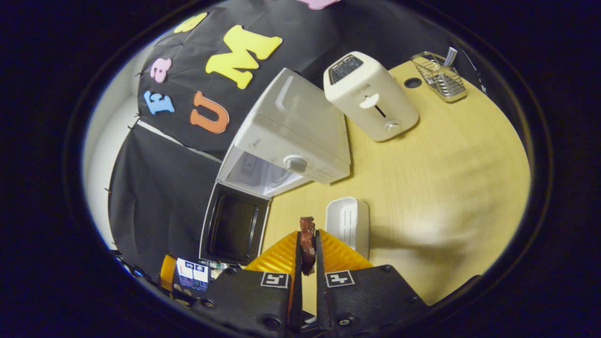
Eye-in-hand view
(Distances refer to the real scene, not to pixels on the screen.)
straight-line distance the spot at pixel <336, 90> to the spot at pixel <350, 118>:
0.069 m
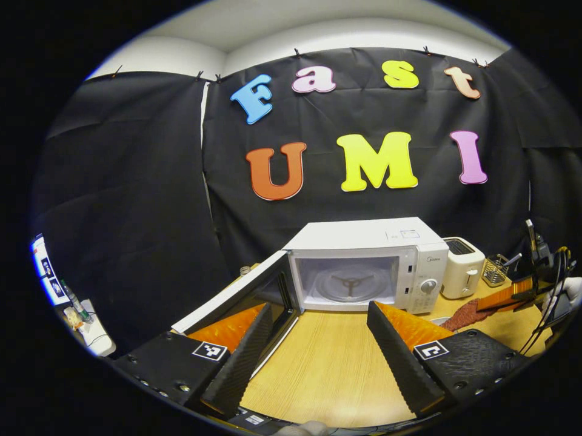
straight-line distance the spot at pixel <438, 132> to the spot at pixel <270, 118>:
0.838 m
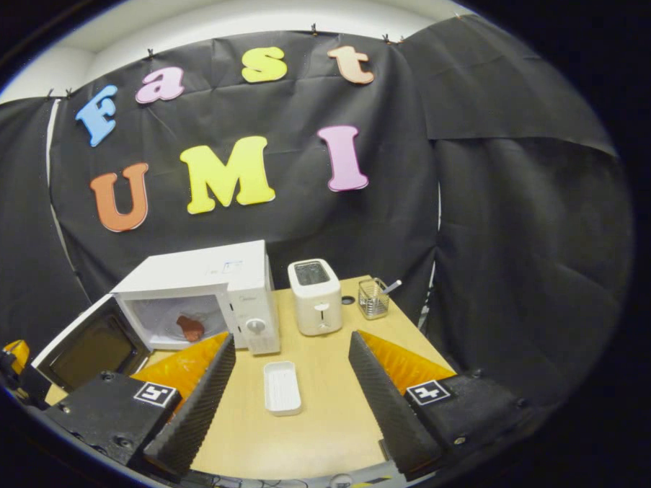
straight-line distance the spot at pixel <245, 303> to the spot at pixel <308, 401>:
0.279 m
